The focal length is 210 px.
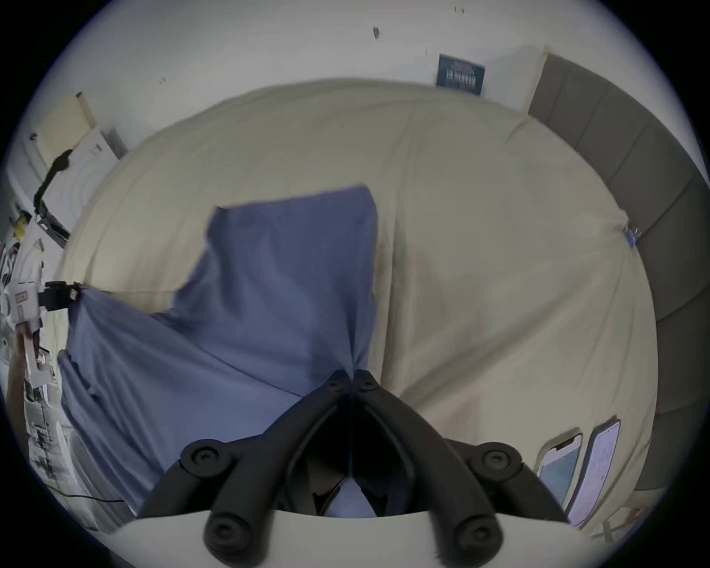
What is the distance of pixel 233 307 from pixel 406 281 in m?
0.14

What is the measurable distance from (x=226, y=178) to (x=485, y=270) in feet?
1.04

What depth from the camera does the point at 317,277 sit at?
155mm

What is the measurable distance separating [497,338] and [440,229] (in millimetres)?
101

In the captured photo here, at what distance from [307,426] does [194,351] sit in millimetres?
149

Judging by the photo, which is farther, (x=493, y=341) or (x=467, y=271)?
(x=467, y=271)

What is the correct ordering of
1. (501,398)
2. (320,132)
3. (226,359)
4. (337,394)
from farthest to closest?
1. (320,132)
2. (226,359)
3. (501,398)
4. (337,394)

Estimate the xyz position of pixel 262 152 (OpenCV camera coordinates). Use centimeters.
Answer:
(-13.1, -18.7, 24.1)

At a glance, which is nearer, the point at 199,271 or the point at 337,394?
the point at 337,394

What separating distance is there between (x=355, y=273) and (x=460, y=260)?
0.283ft

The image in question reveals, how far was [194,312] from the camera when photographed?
0.499ft

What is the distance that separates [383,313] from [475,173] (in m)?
0.19

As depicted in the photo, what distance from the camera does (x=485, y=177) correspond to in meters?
0.19

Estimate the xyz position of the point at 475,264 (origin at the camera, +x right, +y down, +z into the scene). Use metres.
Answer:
(0.098, -0.016, 0.154)

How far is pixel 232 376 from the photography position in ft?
0.45

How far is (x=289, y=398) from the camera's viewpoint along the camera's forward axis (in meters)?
0.13

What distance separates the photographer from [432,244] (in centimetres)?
16.4

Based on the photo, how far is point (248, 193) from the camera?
206mm

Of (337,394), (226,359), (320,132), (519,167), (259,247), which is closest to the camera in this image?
(337,394)

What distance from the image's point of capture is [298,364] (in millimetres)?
138

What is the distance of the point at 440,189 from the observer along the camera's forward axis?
0.610ft

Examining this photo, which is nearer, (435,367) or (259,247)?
(435,367)

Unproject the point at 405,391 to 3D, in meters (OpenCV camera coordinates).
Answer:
(0.034, 0.072, 0.127)
